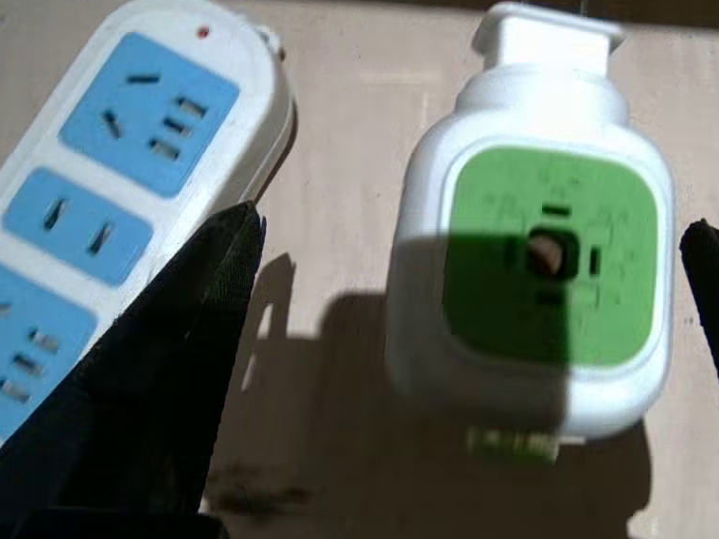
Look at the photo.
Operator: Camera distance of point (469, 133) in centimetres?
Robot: Approximately 11.3cm
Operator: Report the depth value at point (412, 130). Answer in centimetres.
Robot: Approximately 20.2cm
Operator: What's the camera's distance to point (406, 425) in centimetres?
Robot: Approximately 18.5cm
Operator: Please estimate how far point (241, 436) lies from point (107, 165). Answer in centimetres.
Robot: Approximately 8.6cm
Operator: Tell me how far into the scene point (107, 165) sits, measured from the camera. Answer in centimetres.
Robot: Approximately 16.7cm
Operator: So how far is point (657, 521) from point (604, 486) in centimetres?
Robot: Approximately 1.9cm
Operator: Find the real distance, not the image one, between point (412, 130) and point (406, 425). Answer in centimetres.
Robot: Approximately 9.5cm
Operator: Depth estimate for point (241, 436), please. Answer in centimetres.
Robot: Approximately 18.8cm
